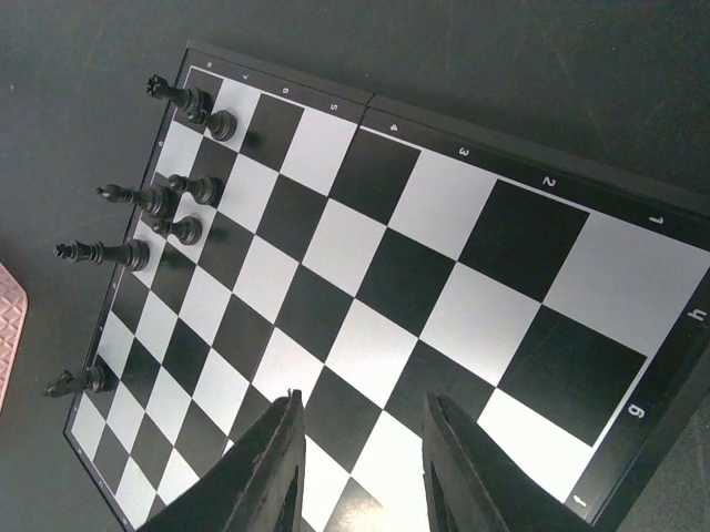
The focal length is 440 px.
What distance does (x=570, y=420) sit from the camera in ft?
0.43

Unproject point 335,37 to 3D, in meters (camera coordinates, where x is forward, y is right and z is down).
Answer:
(0.208, -0.007, -0.111)

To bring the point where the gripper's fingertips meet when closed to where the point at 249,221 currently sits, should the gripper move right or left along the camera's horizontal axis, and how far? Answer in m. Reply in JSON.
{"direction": "left", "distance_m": 0.052}

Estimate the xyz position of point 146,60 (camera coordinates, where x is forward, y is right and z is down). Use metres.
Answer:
(0.297, -0.141, -0.143)

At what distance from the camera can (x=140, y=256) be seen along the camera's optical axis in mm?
250

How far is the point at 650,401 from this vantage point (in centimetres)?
12.0

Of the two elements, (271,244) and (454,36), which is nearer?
(454,36)

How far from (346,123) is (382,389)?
11.0cm

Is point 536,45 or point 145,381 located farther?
point 145,381

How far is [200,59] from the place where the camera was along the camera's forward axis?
0.24 m

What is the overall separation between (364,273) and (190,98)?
0.14 meters

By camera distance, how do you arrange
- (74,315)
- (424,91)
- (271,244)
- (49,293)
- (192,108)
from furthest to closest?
1. (49,293)
2. (74,315)
3. (192,108)
4. (271,244)
5. (424,91)

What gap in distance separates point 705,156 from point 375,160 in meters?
0.11

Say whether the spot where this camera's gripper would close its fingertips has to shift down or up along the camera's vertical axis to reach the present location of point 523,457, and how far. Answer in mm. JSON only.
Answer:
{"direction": "down", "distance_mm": 27}

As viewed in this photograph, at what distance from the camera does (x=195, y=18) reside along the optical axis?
0.27 m

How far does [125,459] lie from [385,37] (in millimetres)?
272

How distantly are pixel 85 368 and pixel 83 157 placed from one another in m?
0.17

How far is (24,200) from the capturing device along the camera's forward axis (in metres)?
0.40

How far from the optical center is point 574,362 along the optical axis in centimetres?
13.1

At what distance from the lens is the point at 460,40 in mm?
174

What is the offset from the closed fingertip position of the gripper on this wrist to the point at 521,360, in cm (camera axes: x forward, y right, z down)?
(4.4, 5.2, -0.3)

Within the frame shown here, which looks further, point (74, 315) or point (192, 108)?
point (74, 315)

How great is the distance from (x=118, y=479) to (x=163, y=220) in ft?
0.53

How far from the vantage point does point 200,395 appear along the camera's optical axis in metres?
0.22

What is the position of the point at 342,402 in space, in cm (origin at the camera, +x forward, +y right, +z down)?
(17.5, -0.3, 5.5)

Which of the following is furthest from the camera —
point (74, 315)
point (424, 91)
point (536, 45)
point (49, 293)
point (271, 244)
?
point (49, 293)

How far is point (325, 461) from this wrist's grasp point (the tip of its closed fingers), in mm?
96
